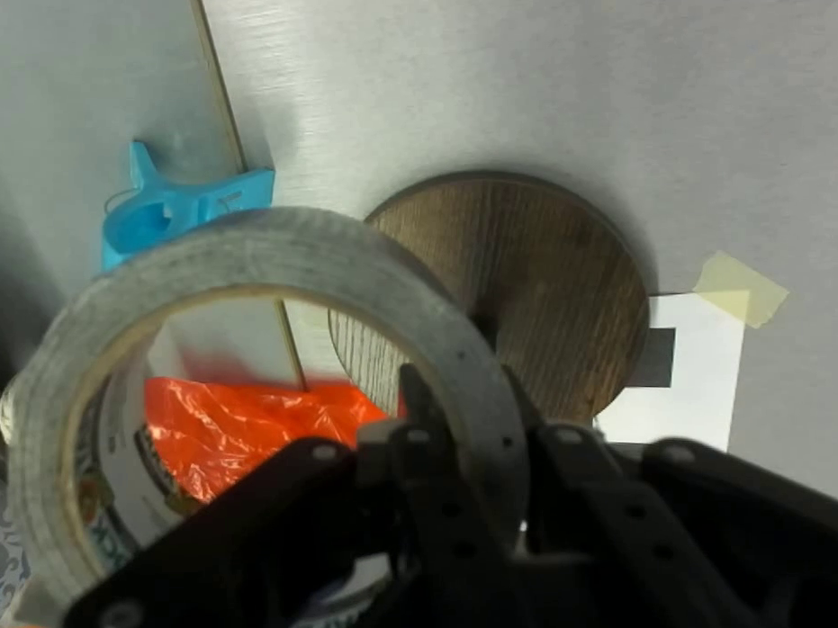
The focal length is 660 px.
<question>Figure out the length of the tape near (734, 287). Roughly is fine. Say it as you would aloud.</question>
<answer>Four centimetres</answer>
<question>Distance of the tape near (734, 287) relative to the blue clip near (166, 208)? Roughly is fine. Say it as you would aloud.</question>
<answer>Twenty-eight centimetres</answer>
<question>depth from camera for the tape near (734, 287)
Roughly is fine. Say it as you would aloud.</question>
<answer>Thirty-three centimetres</answer>
